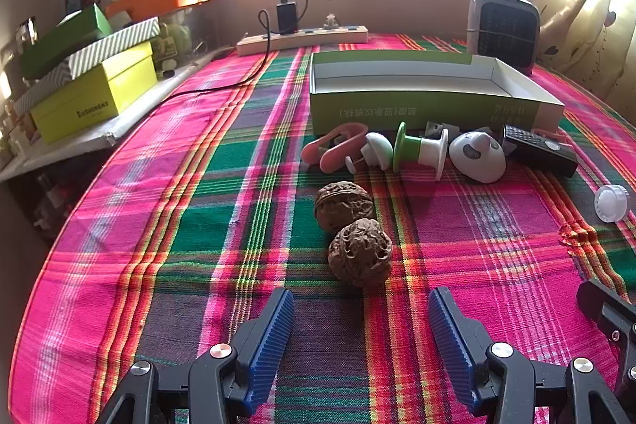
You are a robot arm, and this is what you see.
lens-to-pink clip at (328,151) distance: 17.9 cm
the pink clip at (328,151) overall length: 4.6 cm
the power strip at (255,45) distance to camera: 45.6 cm
